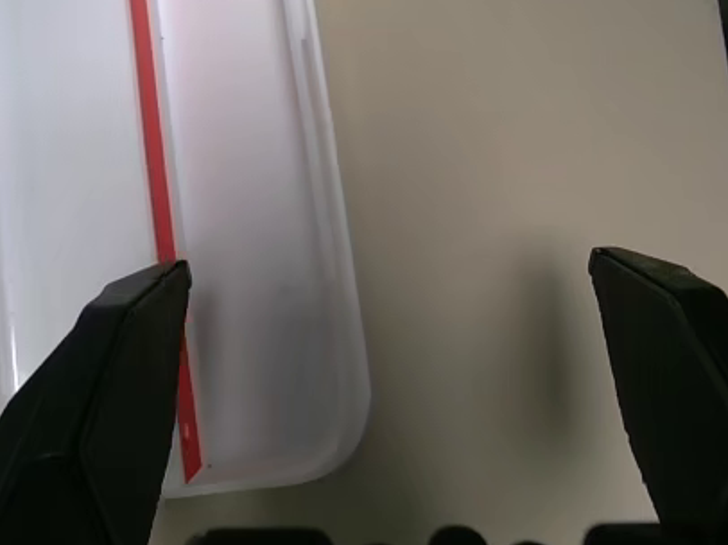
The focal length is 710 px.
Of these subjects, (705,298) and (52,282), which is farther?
(52,282)

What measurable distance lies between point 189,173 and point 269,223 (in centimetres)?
2.2

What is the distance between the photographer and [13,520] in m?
0.07

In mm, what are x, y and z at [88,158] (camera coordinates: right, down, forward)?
(-63, -26, 158)

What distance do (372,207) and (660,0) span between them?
7.7 centimetres

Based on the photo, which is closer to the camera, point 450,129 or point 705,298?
point 705,298

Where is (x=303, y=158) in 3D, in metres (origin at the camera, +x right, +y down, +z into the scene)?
(-0.013, -0.025, 0.154)

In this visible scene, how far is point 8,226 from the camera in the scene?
0.520 ft

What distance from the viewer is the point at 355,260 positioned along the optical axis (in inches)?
6.10

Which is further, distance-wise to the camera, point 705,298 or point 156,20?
point 156,20

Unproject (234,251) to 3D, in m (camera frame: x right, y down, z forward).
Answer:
(-0.028, -0.005, 0.153)

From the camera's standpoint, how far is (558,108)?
0.504 ft

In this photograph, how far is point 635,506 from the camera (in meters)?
0.14

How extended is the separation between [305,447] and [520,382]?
0.05 meters

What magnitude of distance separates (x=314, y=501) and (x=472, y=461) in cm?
3.4

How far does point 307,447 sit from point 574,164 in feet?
0.27

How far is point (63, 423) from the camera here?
0.08 meters

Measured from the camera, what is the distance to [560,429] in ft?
0.48

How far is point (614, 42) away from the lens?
154 millimetres

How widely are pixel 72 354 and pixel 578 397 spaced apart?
101 mm

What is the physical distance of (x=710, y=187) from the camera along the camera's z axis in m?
0.15
